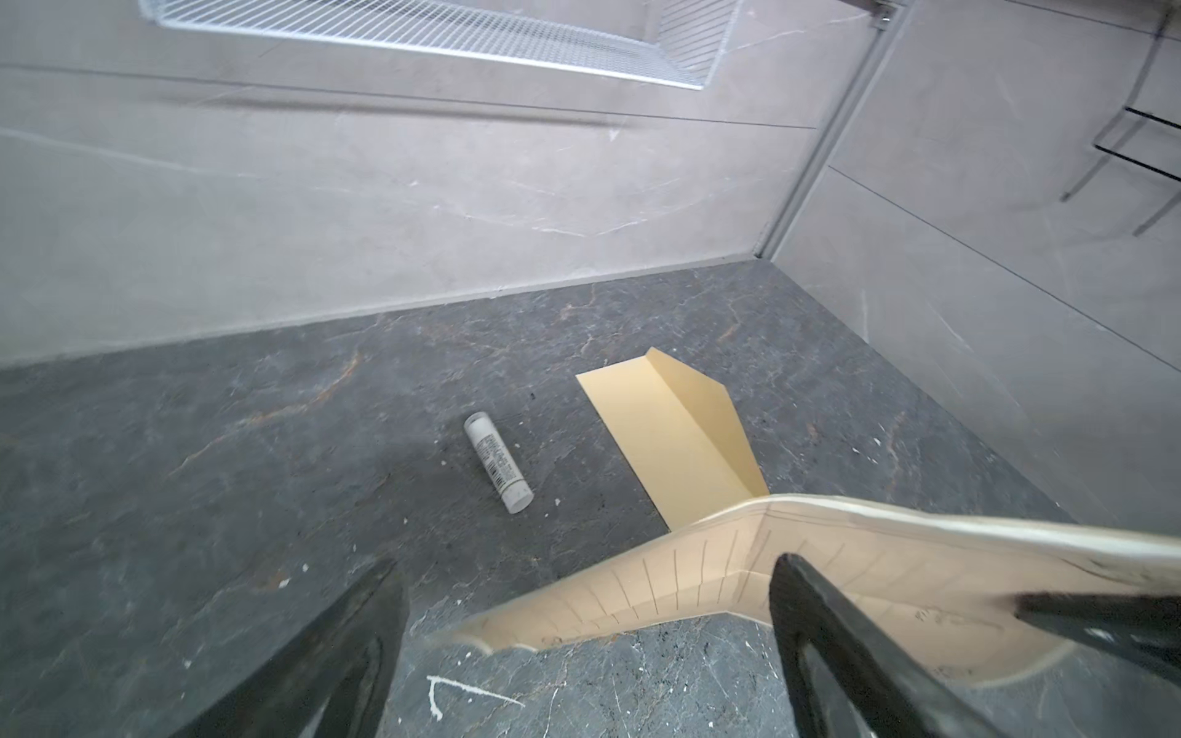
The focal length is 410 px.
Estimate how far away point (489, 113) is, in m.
0.46
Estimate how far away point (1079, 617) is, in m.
0.13
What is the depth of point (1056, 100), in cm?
52.2
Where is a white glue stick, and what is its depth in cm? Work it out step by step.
Pixel: (514, 490)
Edges: (471, 415), (523, 508)
Span in pixels = √((523 - 471)² + (508 - 415)²) = 107 px
Real span ≈ 10.0 cm
Depth = focal length · real span / span in pixels = 410 · 10.0 / 107 = 38.3 cm
